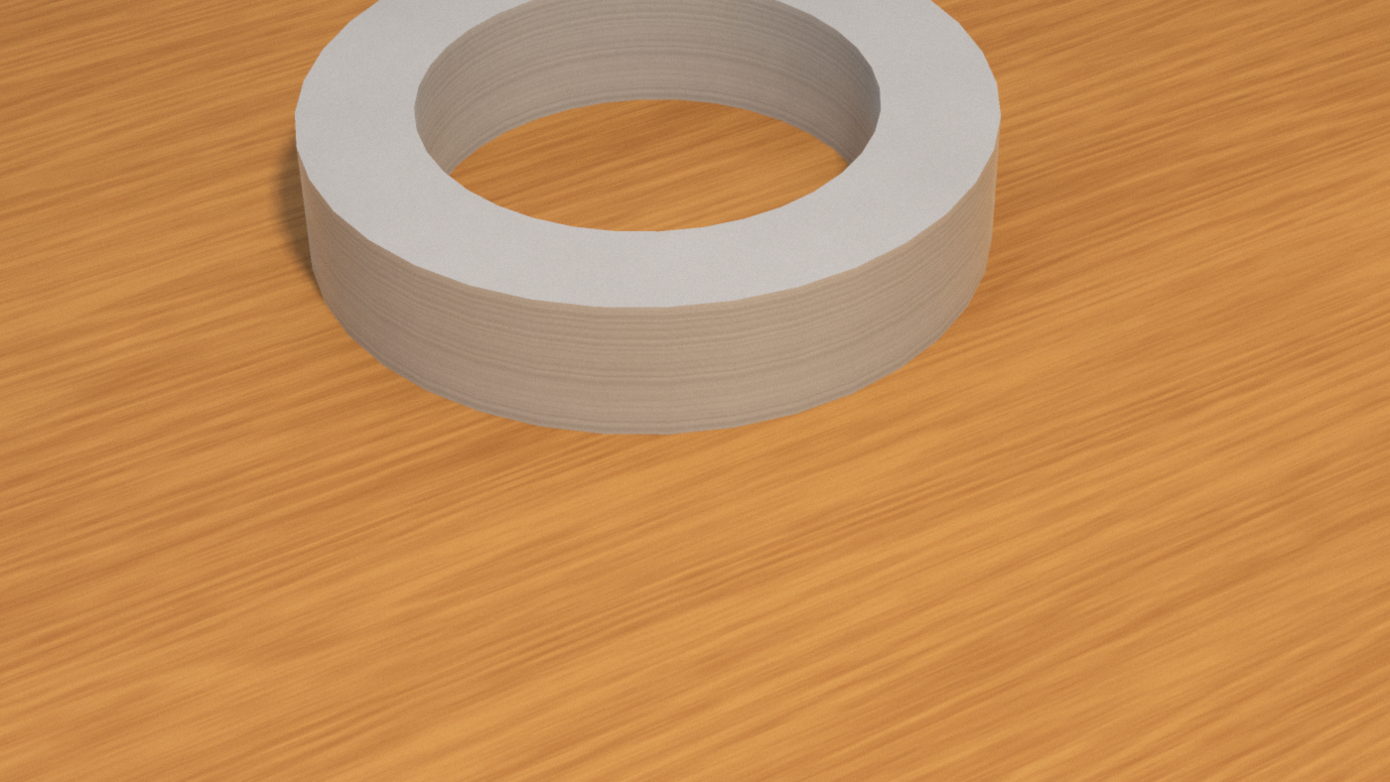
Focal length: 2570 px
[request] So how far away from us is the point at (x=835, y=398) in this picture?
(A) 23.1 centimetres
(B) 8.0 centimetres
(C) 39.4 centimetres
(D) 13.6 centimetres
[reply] C
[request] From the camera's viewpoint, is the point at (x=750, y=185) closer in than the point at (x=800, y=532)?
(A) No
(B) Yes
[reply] A
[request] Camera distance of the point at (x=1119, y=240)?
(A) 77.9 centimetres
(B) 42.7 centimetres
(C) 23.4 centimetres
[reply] B
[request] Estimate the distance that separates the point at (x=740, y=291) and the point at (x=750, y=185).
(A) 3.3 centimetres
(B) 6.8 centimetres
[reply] B
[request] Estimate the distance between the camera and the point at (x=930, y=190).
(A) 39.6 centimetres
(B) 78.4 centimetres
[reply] A
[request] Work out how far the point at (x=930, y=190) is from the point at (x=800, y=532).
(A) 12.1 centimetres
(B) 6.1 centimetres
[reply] B
